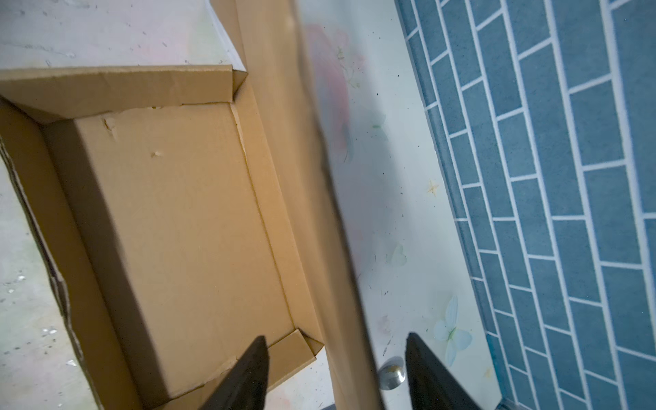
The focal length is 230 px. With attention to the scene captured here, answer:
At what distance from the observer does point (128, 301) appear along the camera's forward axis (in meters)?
0.22

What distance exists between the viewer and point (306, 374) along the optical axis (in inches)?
11.58

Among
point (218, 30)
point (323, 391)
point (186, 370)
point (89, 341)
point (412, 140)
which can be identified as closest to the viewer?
point (89, 341)

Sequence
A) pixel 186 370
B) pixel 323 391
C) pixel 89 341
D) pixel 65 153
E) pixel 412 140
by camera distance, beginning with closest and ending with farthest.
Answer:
1. pixel 89 341
2. pixel 65 153
3. pixel 186 370
4. pixel 323 391
5. pixel 412 140

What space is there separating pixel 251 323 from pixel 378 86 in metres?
0.36

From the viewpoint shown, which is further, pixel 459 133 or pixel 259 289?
pixel 459 133

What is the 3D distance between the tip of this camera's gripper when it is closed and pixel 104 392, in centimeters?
20.2

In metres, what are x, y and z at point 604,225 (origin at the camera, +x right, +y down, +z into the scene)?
(0.351, 0.012, 0.299)

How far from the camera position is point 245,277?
264mm

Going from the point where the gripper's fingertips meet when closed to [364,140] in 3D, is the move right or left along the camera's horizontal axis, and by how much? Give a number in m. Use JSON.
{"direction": "right", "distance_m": 0.048}

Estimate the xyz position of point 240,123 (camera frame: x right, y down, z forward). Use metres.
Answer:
(-0.107, -0.098, 0.265)

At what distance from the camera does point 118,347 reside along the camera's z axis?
20.7 centimetres

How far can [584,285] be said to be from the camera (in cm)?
33.8

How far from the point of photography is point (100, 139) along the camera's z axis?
0.695 ft

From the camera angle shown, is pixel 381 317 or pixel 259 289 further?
pixel 381 317

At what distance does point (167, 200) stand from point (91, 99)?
93mm

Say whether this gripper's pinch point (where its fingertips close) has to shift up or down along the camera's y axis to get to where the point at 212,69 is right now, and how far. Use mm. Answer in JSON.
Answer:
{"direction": "up", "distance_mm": 173}

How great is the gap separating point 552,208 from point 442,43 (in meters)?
0.30

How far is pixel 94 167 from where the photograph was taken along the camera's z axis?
20.8 cm

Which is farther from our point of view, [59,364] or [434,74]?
[434,74]

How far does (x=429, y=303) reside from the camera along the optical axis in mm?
405

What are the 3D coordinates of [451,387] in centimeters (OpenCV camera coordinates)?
(3.4, 4.7, 6.7)

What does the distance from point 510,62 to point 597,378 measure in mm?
475

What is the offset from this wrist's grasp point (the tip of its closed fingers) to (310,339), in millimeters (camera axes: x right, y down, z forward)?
(-26, 85, 174)

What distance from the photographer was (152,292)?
22.4 centimetres

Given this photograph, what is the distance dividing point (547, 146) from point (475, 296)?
1.014 ft

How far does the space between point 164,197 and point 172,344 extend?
137 millimetres
